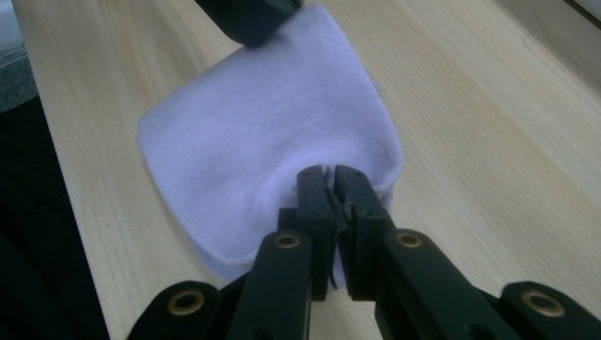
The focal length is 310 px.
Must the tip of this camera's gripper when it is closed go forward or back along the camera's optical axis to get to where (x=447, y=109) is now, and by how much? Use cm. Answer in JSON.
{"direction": "forward", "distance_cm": 3.2}

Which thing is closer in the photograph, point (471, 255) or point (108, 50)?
point (471, 255)

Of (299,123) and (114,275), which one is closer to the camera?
(299,123)

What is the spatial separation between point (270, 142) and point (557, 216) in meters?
0.120

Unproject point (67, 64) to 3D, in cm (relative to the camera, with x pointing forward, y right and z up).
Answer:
(16.2, -12.3, 5.6)

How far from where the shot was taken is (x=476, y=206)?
127 mm

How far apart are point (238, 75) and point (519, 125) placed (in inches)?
4.98

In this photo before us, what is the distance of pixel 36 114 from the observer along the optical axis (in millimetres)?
285

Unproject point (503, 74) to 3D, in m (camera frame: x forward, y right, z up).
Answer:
(0.150, 0.100, 0.047)

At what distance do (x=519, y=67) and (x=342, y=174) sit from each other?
12.5cm

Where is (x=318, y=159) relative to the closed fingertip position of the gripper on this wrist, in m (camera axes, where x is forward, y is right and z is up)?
(-0.014, -0.003, 0.010)

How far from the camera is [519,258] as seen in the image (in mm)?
119

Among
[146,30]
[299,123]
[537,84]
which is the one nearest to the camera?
[299,123]

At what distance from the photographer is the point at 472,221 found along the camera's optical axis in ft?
0.409

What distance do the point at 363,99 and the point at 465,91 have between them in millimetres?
80

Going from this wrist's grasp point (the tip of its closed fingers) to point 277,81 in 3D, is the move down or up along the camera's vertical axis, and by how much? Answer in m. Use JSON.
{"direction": "up", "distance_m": 0.039}

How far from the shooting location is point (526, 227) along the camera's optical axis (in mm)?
123

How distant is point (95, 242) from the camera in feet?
0.415

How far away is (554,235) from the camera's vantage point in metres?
0.121

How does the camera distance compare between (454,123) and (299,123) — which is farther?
(454,123)

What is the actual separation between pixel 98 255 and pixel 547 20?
24.4 centimetres

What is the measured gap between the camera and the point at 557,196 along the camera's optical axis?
5.01 inches

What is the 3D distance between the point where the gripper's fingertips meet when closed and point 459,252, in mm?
60

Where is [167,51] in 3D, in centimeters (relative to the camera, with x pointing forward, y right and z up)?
(16.3, -7.0, 6.3)

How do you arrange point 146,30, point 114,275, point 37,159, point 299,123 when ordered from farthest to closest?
point 37,159, point 146,30, point 114,275, point 299,123

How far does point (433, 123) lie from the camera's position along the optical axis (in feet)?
0.465

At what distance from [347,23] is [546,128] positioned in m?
0.108
